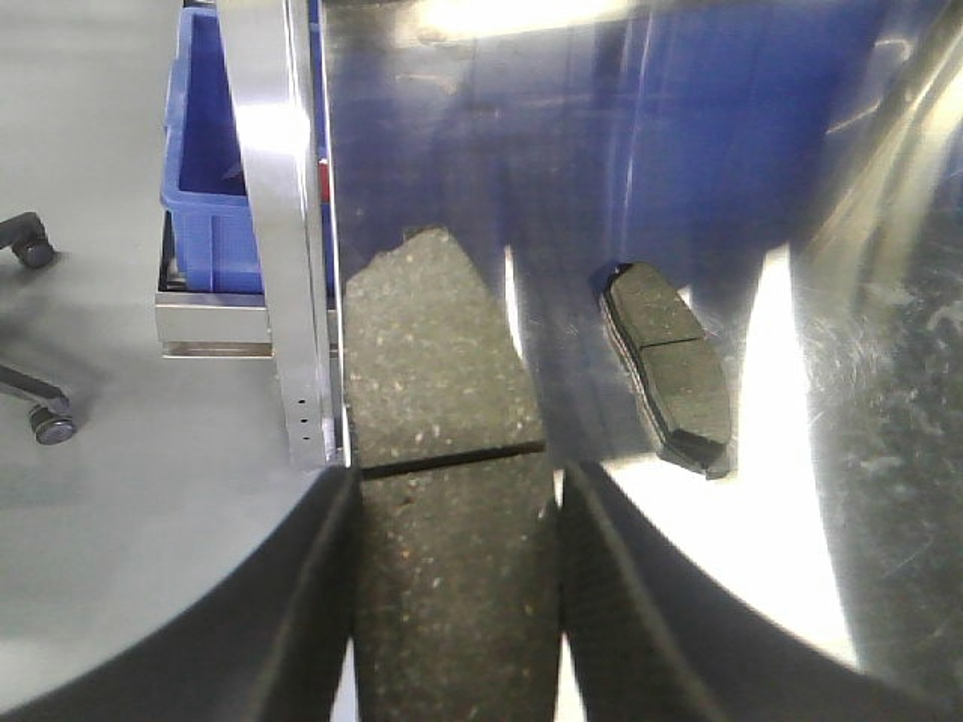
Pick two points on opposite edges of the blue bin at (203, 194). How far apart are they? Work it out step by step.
True size ≈ 31.7 cm
Edge pixels: (177, 40), (220, 291)
Size in pixels = √((220 - 177)² + (291 - 40)²) = 255 px
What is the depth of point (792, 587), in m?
0.288
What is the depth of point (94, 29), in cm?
159.7
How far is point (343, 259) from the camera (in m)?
0.360
